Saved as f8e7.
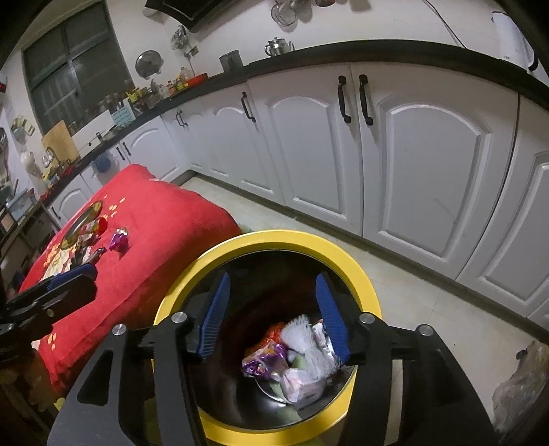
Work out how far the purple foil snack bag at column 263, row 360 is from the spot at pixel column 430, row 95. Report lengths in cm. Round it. 59 centimetres
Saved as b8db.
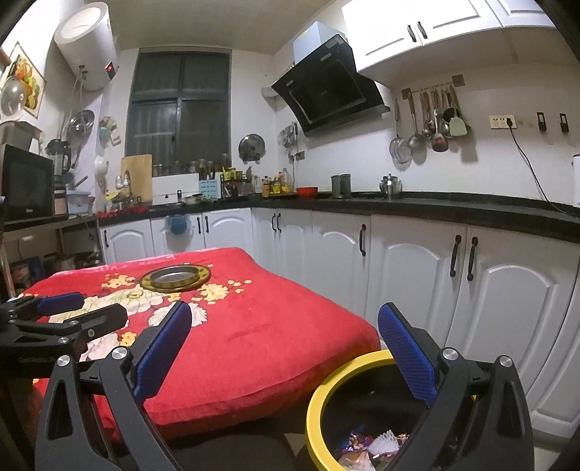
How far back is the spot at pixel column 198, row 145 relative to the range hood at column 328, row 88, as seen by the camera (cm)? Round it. 78 centimetres
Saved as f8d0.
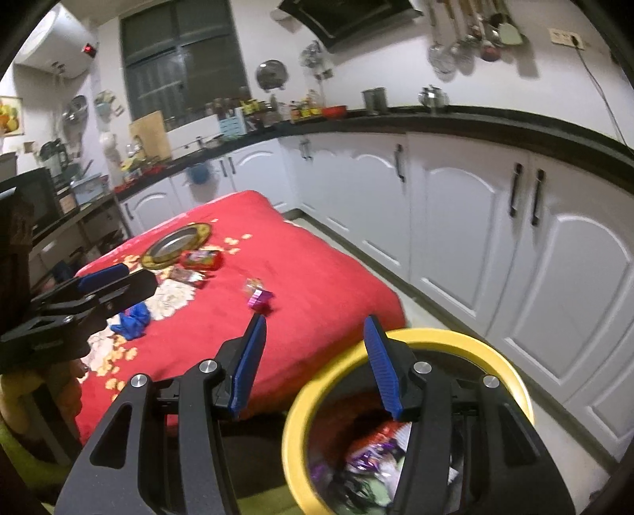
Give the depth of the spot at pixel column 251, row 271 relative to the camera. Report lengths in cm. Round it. 37 centimetres
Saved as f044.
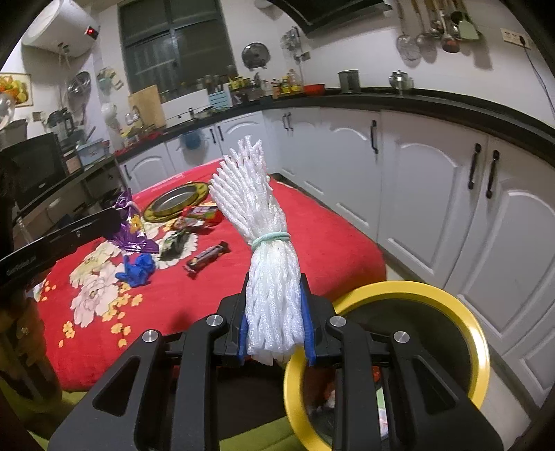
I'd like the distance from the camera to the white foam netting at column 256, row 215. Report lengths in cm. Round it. 13 centimetres
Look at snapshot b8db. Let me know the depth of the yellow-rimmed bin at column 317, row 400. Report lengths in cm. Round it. 25 centimetres
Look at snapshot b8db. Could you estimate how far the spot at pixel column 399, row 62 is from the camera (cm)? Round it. 84 centimetres
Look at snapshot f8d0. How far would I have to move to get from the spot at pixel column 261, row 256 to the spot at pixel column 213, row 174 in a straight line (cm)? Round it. 140 centimetres
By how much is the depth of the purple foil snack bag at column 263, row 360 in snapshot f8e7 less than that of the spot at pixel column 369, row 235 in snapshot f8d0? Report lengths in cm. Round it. 79 centimetres
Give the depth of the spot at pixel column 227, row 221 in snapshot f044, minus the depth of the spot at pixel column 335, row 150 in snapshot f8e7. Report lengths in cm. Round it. -17 centimetres
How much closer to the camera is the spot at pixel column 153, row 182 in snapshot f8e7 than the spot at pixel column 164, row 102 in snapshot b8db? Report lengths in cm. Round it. 153 centimetres
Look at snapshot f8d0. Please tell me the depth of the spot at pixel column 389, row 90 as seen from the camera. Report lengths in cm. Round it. 116 centimetres
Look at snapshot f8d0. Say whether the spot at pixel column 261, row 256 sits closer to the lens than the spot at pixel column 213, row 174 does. yes
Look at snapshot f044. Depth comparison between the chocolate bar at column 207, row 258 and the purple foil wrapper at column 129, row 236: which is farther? the chocolate bar
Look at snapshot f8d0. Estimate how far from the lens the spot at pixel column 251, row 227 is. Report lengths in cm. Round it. 49 centimetres
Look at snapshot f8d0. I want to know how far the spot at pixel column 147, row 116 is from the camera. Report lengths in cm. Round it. 146 centimetres
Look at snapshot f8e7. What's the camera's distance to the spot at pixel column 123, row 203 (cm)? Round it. 40 centimetres
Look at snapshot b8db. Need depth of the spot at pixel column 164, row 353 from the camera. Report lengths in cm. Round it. 8 centimetres
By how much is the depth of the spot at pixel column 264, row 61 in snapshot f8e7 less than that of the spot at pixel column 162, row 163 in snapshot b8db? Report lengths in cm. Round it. 155 centimetres
